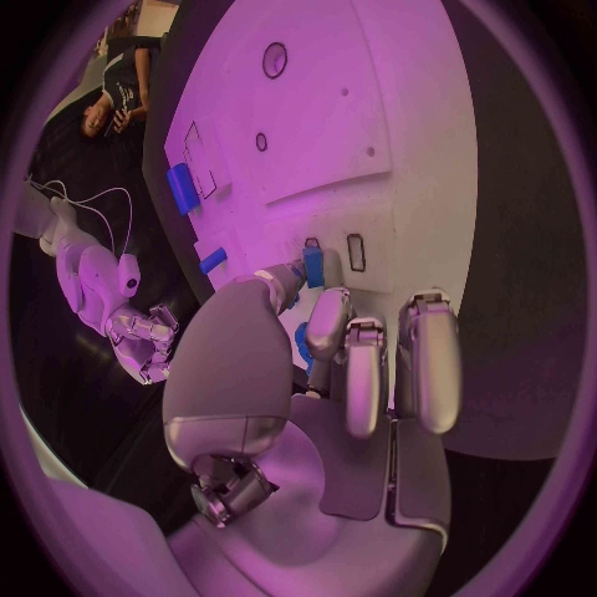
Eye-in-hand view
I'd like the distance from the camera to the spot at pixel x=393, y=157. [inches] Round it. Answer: 3 in
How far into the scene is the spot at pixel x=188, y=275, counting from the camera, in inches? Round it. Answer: 19 in
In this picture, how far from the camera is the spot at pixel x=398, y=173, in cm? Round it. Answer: 8 cm
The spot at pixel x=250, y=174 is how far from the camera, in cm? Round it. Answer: 14 cm
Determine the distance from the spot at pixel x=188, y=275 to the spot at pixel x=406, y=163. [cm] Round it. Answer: 60 cm
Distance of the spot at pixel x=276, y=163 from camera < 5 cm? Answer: no
